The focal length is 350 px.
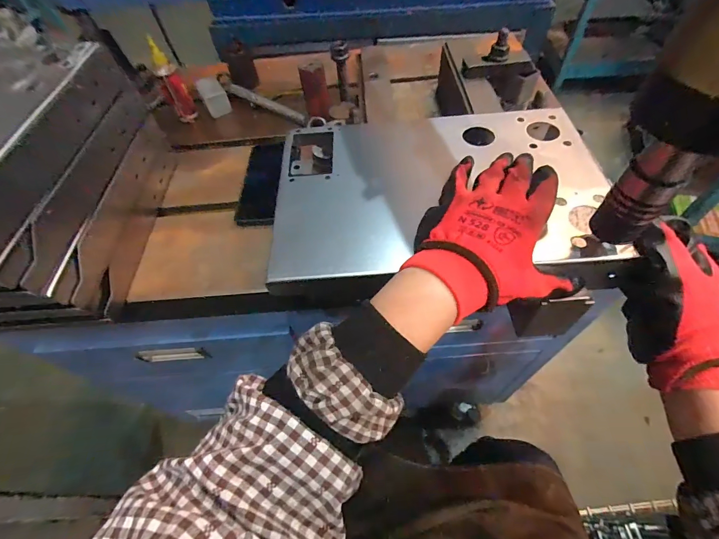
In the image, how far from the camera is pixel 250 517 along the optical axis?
0.603 ft

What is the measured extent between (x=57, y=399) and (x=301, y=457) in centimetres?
134.7

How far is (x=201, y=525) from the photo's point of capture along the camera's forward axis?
165 mm

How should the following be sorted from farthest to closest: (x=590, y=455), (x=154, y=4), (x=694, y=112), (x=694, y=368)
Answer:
(x=590, y=455)
(x=154, y=4)
(x=694, y=368)
(x=694, y=112)

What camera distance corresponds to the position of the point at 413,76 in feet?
2.211

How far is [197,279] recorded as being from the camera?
1.440 ft

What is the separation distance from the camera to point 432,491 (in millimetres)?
518

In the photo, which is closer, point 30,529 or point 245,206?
point 245,206

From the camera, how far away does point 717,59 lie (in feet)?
0.487

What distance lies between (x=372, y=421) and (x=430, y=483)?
39.7 centimetres

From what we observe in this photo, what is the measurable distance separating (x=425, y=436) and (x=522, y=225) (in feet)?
2.944

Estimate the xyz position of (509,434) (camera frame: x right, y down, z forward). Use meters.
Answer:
(0.431, 0.472, 0.998)

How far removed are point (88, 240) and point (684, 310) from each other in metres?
0.550

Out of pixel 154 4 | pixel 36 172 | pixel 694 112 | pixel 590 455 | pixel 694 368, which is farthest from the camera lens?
pixel 590 455

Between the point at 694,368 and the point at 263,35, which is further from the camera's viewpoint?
the point at 263,35

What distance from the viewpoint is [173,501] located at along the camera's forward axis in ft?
0.631

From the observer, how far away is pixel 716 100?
15.5 cm

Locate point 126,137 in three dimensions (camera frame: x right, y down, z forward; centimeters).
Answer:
(-30.9, -17.5, 46.2)

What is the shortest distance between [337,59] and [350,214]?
296 mm

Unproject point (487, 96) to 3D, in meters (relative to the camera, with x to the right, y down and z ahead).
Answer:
(0.182, -0.246, 0.495)

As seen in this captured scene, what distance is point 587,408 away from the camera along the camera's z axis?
97.2 cm

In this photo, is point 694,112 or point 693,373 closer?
point 694,112

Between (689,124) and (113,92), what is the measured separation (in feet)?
1.854
